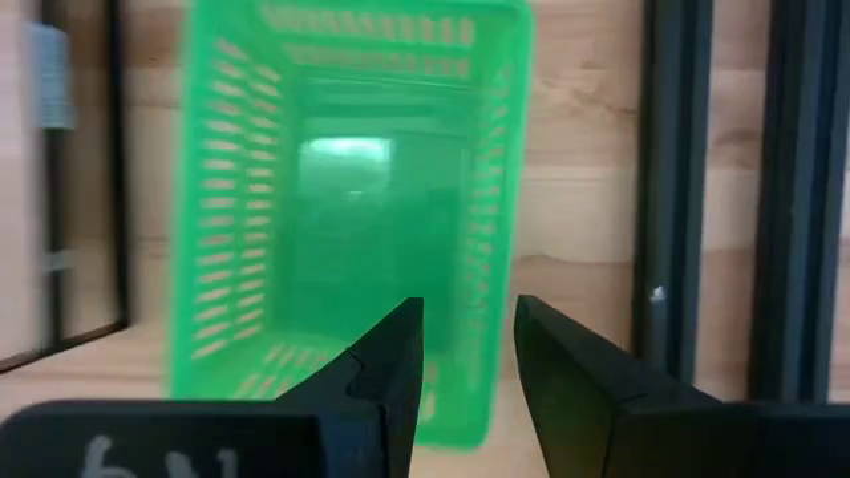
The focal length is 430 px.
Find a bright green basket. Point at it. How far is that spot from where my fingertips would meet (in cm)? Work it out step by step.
Where the fingertips would meet: pixel (473, 313), depth ≈ 10.9 cm
Bright green basket: pixel (355, 98), depth ≈ 19.5 cm
Ahead = object depth - fingertip depth = 19.5 - 10.9 = 8.6 cm
Right of the fingertips ≈ -4.5 cm
Down from the fingertips ≈ -8.2 cm
Total distance = √(ahead² + right² + down²) = √(8.6² + (-4.5)² + (-8.2)²) = 12.7 cm
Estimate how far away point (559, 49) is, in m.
0.190
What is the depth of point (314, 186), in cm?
19.9
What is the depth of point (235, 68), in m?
0.161
